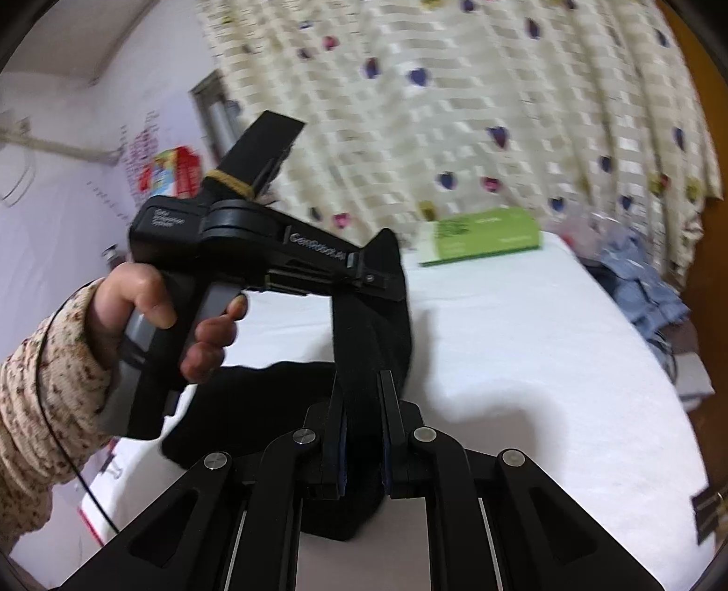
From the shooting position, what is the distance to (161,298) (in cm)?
10.6

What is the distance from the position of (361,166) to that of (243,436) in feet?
2.03

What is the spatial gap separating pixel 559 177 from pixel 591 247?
0.19 meters

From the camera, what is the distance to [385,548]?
0.464 feet

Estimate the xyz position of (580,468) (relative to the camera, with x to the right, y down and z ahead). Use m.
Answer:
(0.161, 0.125, 0.137)

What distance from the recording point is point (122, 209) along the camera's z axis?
2.708 feet

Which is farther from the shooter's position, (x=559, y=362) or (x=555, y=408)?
(x=559, y=362)

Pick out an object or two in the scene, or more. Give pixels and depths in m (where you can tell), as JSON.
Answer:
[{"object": "green box", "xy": [483, 236], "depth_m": 0.464}, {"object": "speckled knit sleeve", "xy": [30, 395]}, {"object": "heart-print curtain", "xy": [455, 110], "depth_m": 0.540}]

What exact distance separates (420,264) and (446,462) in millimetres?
483

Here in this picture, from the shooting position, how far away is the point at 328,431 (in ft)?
0.26

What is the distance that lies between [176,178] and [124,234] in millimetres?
474

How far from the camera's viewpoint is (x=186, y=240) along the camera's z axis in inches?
3.77

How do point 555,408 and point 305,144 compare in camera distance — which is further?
point 305,144

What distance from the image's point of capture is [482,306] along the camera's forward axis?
1.181 ft

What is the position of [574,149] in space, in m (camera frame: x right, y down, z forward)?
(0.516, -0.365, 0.496)

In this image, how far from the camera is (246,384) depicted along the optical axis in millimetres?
342

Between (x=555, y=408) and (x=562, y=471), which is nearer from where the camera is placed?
(x=562, y=471)

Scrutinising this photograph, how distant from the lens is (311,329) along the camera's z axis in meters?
0.45
